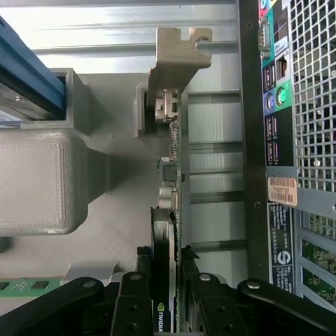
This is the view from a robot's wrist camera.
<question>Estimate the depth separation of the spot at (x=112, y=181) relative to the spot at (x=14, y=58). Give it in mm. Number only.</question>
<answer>105</answer>
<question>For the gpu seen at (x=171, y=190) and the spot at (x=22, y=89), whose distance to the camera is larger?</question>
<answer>gpu seen at (x=171, y=190)</answer>
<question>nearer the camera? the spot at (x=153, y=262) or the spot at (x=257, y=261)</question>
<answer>spot at (x=153, y=262)</answer>
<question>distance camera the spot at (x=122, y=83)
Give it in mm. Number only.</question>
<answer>211</answer>
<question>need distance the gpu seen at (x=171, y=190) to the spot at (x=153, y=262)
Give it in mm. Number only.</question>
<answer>38</answer>
